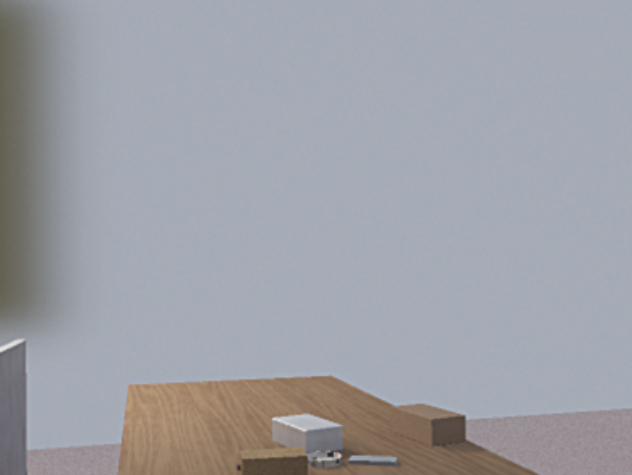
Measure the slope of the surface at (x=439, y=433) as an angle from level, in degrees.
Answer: Around 90 deg
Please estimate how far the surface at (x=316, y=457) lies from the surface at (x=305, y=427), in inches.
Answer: Around 2.4 in
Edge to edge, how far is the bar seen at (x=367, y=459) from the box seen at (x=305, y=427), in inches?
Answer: Around 2.2 in
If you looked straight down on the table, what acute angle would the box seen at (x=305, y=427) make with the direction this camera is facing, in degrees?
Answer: Around 29 deg
